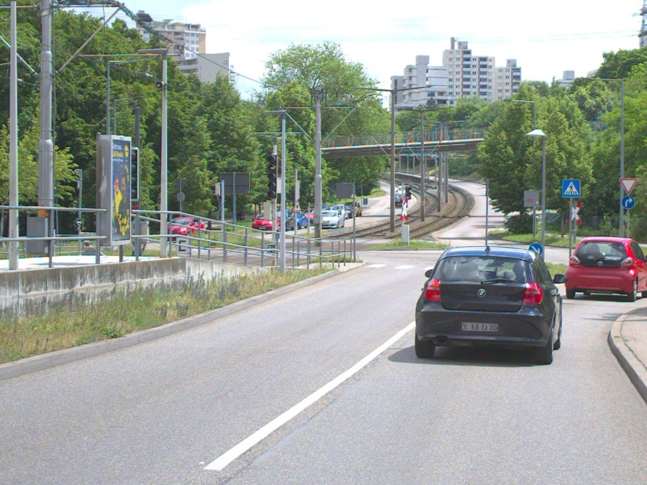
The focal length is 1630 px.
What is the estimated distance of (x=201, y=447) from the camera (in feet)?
38.4

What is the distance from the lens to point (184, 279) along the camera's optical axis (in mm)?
31252

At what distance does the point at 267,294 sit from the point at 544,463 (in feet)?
68.8

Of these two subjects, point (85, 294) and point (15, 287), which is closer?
point (15, 287)

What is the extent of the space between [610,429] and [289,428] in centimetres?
267

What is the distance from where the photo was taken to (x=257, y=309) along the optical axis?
2944cm

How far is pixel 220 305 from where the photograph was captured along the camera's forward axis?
27.8 meters

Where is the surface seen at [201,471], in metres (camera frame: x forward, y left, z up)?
(10.59, 0.78, -1.47)

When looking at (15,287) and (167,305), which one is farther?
(167,305)

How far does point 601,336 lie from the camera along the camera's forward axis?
25417 mm

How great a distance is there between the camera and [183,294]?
29425 mm

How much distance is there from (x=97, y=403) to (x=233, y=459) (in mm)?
3386

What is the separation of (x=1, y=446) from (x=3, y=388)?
3.87m

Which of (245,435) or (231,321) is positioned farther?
(231,321)

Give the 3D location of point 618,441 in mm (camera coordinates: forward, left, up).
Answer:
(12828, -2328, -1560)

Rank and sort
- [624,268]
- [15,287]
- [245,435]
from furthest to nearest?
1. [624,268]
2. [15,287]
3. [245,435]

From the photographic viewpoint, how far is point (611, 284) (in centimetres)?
3648

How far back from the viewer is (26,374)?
16319 millimetres

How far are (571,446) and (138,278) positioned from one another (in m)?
16.5

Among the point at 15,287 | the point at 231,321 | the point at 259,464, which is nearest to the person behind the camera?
the point at 259,464

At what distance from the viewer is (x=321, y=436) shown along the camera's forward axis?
41.2ft

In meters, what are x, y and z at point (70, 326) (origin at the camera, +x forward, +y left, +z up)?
(22.45, 3.46, -1.13)

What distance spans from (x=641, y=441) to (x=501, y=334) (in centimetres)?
639
